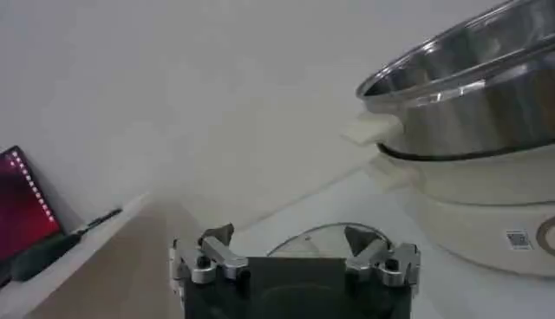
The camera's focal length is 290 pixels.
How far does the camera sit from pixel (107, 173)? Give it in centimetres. 71.2 cm
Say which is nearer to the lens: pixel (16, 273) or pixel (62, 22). Pixel (16, 273)
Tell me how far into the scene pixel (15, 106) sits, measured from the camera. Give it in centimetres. 67.1 cm
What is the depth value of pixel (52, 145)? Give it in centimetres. 69.5 cm
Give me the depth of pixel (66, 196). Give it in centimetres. 72.9 cm
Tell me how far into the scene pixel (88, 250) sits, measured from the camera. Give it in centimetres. 46.5 cm
